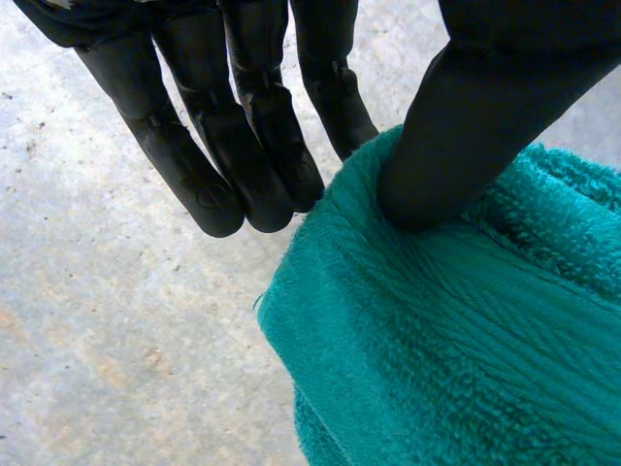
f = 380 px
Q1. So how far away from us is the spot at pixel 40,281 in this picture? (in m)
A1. around 0.543 metres

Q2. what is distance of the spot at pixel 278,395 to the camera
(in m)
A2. around 0.615 metres

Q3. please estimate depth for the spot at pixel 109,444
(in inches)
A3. around 21.0 inches

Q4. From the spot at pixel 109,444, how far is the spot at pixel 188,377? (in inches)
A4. around 5.3 inches

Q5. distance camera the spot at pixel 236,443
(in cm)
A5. around 58.3 centimetres

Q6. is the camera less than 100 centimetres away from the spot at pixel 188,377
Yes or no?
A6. yes

